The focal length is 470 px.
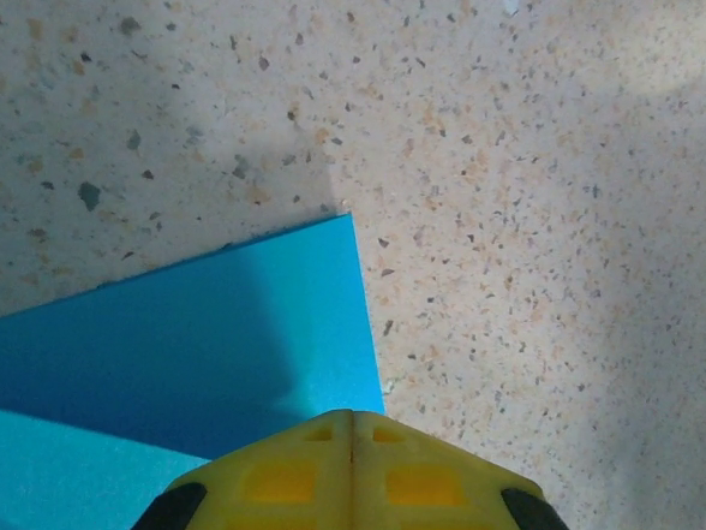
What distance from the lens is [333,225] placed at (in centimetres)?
10.4

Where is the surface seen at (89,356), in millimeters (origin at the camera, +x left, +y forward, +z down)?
(45, 79, 16)

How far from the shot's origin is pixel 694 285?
0.226m

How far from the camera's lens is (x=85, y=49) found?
7.4 cm

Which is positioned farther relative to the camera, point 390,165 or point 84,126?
point 390,165

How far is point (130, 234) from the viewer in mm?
82

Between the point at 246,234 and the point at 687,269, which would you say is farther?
the point at 687,269

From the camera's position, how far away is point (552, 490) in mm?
180

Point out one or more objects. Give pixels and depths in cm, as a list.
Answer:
- paper (203, 327): 8.9 cm

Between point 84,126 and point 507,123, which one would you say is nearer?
point 84,126

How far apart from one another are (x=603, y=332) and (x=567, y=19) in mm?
113

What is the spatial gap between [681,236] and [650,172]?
0.046 metres

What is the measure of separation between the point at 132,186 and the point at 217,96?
2.3cm

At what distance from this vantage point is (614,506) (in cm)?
21.3

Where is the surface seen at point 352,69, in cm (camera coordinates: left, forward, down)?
(0.0, 10.2, -4.3)

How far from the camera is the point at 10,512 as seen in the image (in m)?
0.076

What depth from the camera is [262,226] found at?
96 mm

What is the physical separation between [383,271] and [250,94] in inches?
2.00
